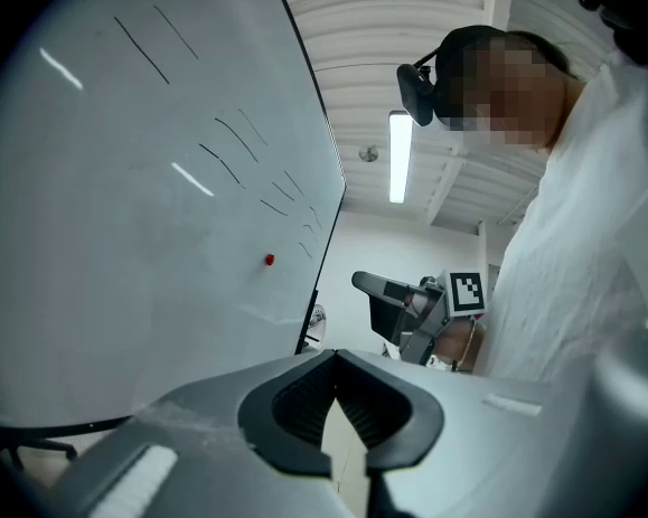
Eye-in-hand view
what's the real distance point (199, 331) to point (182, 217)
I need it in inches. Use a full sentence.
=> Measured in 3D, the distance from point (199, 331) to point (182, 217) is 8.4 in.
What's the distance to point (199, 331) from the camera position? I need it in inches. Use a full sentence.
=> Along the camera's viewing axis, point (199, 331) is 10.7 in out.
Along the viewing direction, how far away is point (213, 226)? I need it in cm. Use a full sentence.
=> Along the camera's viewing axis, point (213, 226) is 27.4 cm out.
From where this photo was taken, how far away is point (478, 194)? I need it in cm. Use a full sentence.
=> The depth of point (478, 194) is 186.7 cm.
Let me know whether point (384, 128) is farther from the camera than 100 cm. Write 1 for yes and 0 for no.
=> 1
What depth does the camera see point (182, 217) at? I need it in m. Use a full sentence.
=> The distance between the lens and point (182, 217) is 0.218 m.
